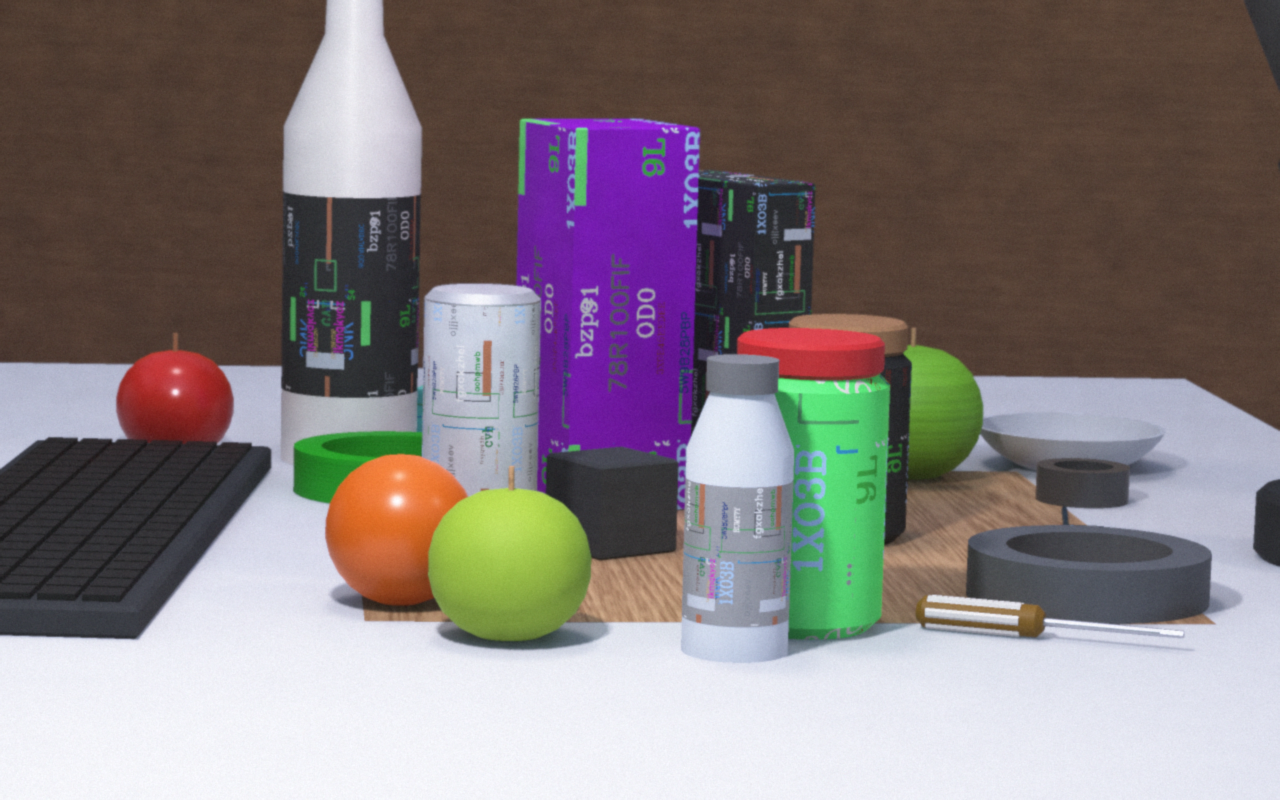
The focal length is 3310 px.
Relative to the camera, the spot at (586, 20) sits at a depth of 4.45 m.
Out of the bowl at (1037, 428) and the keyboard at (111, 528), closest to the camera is the keyboard.
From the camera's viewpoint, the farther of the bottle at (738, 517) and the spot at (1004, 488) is the spot at (1004, 488).
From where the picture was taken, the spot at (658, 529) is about 1.60 m away.
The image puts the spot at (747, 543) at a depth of 1.36 m.
